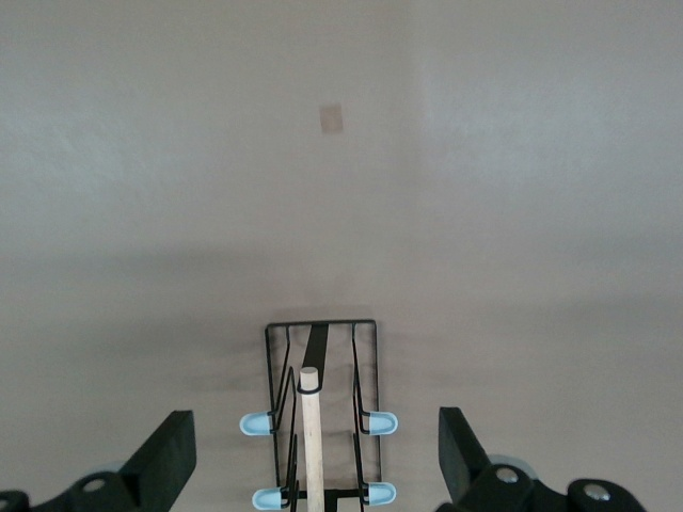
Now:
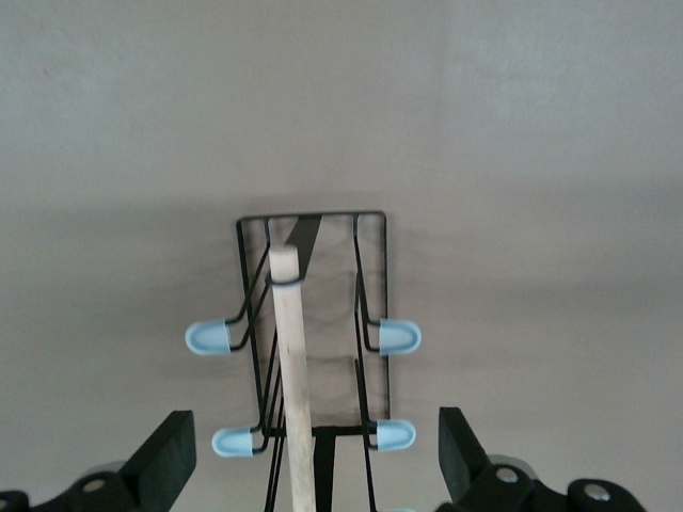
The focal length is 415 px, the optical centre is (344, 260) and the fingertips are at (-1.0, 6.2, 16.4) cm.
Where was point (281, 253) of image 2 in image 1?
[306, 372]
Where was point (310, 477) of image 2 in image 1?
out of view
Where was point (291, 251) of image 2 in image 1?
[313, 371]
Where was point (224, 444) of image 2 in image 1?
[261, 500]
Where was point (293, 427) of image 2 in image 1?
[312, 487]
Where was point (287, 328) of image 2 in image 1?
[310, 420]
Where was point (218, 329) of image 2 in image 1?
[262, 417]
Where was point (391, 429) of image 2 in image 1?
[378, 488]
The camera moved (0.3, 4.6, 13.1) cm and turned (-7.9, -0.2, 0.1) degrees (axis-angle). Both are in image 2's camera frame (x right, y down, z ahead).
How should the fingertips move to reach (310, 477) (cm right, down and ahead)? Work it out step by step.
In image 1: out of view, so can't triangulate
Depth ≈ 23.4 cm
Right of the camera = (x - centre x) × depth / focal length = (310 - 344) × 23.4 / 415 = -1.9 cm
Down from the camera = (y - centre y) × depth / focal length = (477 - 260) × 23.4 / 415 = 12.2 cm
Offset = (right, down, depth) - fingertips = (-1.9, 12.2, 23.4) - (-1.0, 6.2, 16.4) = (-0.9, 6.0, 7.0) cm
Is that point where the fingertips would close? no
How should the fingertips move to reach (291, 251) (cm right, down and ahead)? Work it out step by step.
In image 1: (313, 371)
Lens distortion: small
With the camera's turn undone = (313, 371) rotated by (7.9, 0.2, -0.1) degrees = (315, 312)
Disparity in y = 312 - 251 = 61 px
Pixels from centre = 312 - 260 = 52 px
Depth = (focal length × move down - pixels from centre × move ahead) / disparity = (415 × 4.6 - 52 × 13.1) / 61 = (1909 - 681.2) / 61 = 1227.8 / 61 = 20.1 cm
Right of the camera = (x - centre x) × depth / focal length = (291 - 344) × 20.1 / 415 = -2.6 cm
Down from the camera = (y - centre y) × depth / focal length = (251 - 260) × 20.1 / 415 = -0.4 cm
Offset = (right, down, depth) - fingertips = (-2.6, -0.4, 20.1) - (-1.0, 6.2, 16.4) = (-1.6, -6.6, 3.7) cm
Is that point where the fingertips would close? no
